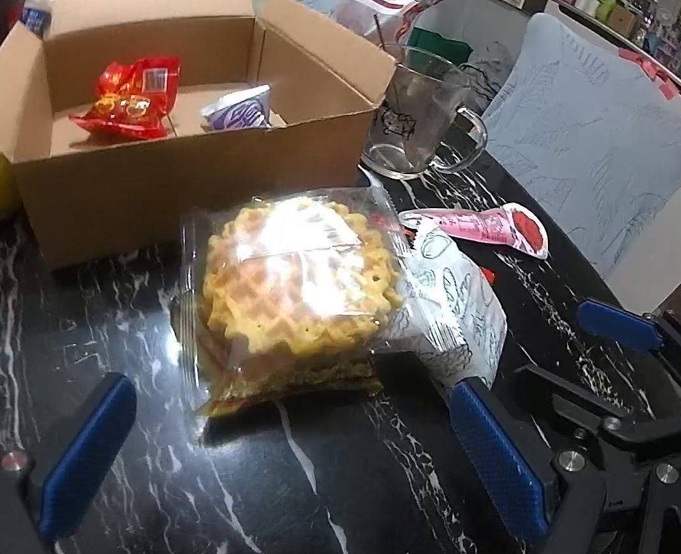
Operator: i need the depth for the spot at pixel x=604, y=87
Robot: 22.5 inches
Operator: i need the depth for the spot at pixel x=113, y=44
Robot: 11.7 inches
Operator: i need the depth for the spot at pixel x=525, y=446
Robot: 3.1 inches
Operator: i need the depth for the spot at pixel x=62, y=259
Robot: 8.1 inches
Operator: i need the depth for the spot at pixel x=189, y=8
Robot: 12.6 inches
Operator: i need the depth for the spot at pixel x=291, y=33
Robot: 12.7 inches
